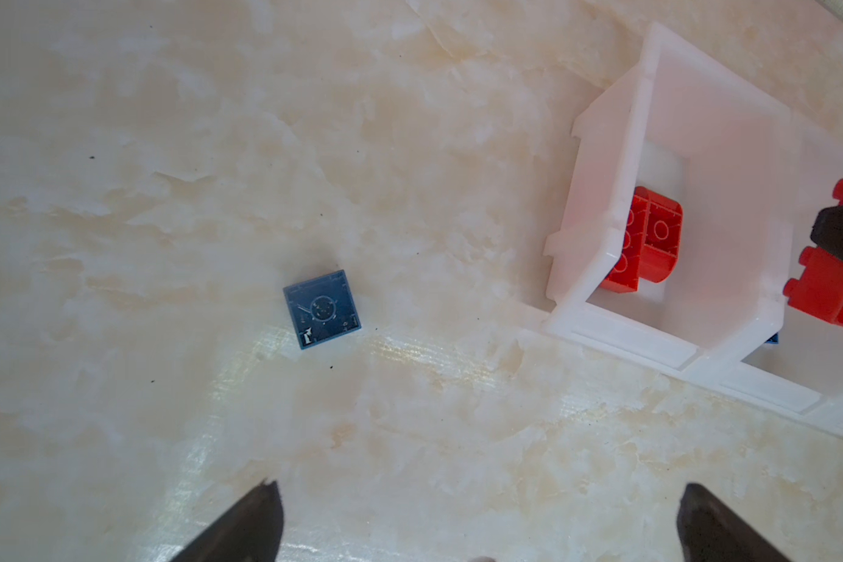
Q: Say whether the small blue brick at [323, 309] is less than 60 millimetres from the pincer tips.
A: no
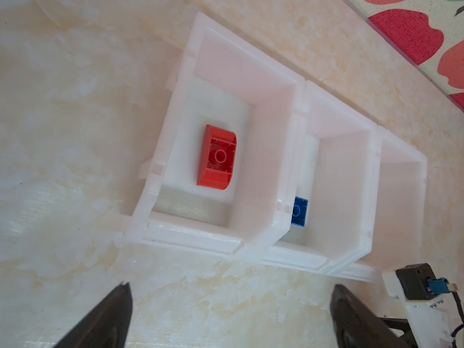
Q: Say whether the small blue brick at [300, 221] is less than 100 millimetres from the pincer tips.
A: no
